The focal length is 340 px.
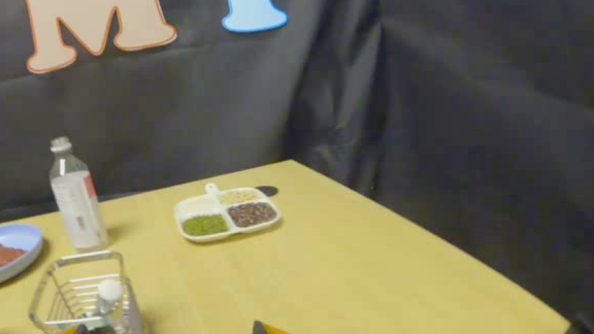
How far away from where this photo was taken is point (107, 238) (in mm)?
469

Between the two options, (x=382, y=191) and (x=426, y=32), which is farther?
(x=382, y=191)

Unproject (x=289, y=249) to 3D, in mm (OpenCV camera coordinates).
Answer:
(-7, 127, 448)

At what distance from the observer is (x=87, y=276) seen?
1.207 ft

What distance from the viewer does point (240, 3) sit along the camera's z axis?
0.771 m

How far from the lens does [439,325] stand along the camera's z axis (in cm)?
29.4

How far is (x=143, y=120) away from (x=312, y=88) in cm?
45.7

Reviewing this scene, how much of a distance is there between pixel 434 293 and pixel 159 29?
791mm

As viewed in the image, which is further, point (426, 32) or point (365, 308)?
point (426, 32)

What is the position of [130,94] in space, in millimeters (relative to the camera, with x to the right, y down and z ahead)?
(-368, -202, 694)

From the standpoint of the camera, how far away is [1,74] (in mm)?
533

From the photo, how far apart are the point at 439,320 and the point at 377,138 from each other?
0.779m

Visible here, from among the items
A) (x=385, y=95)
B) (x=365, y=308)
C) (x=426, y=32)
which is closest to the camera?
(x=365, y=308)

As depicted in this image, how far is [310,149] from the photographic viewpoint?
94.3cm

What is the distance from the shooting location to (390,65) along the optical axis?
3.160 ft

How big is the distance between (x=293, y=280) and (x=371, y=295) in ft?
0.315

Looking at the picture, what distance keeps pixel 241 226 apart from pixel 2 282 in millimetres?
383

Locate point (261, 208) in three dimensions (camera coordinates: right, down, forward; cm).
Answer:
(-5.7, 7.7, 54.5)

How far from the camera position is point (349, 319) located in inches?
12.32

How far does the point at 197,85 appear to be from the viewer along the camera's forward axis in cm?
76.0

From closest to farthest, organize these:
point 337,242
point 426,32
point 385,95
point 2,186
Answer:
point 337,242
point 2,186
point 426,32
point 385,95

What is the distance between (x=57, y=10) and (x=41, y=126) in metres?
0.334

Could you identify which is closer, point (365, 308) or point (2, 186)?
point (365, 308)
